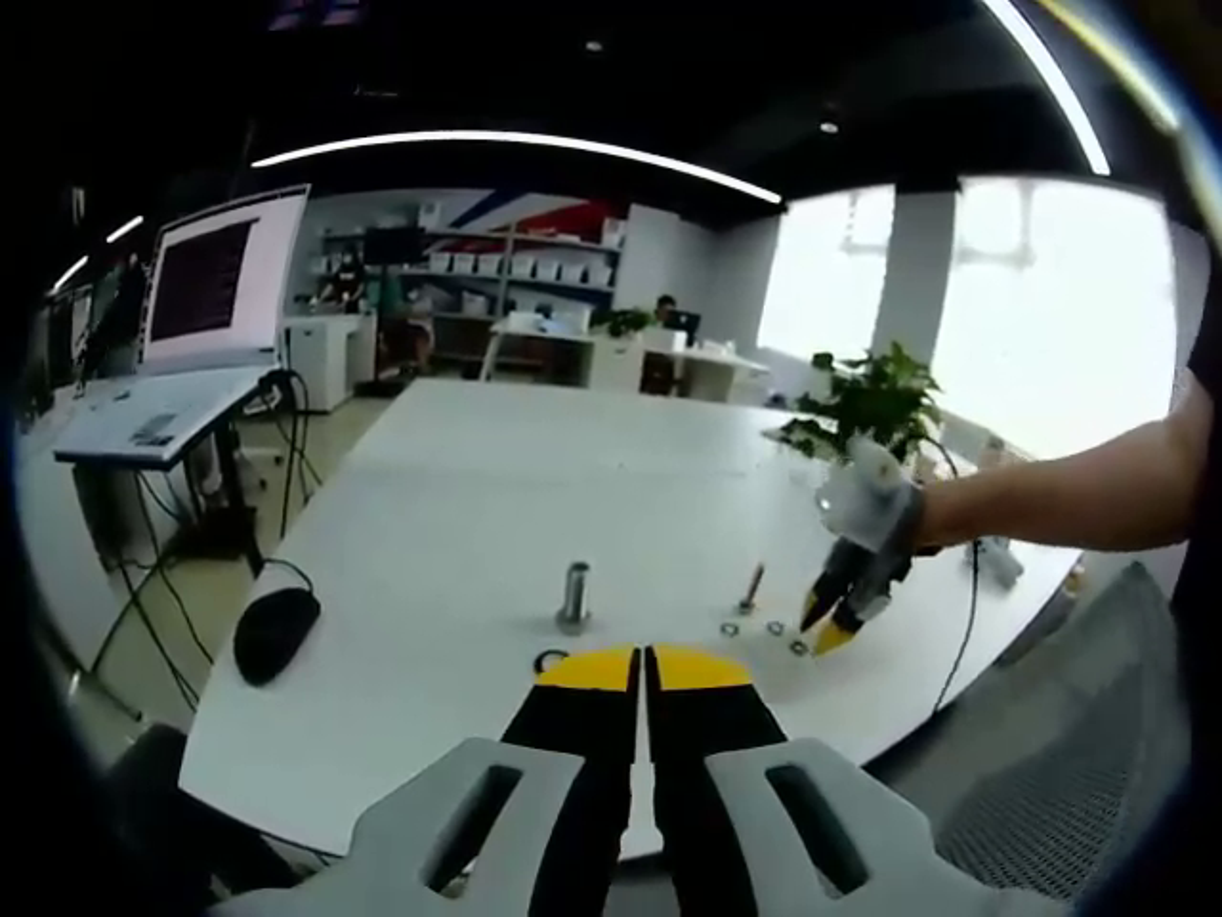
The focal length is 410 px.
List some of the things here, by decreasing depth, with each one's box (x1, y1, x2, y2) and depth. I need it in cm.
1. computer monitor: [664, 309, 701, 346], 376.4 cm
2. white standing desk: [479, 321, 769, 405], 360.8 cm
3. green potted plant: [592, 308, 655, 340], 343.4 cm
4. white cabinet: [584, 336, 645, 394], 309.6 cm
5. computer monitor: [363, 227, 424, 266], 297.4 cm
6. green potted plant: [777, 344, 941, 462], 86.9 cm
7. white standing desk: [179, 380, 1077, 854], 45.8 cm
8. silver metal bolt: [556, 562, 590, 636], 34.6 cm

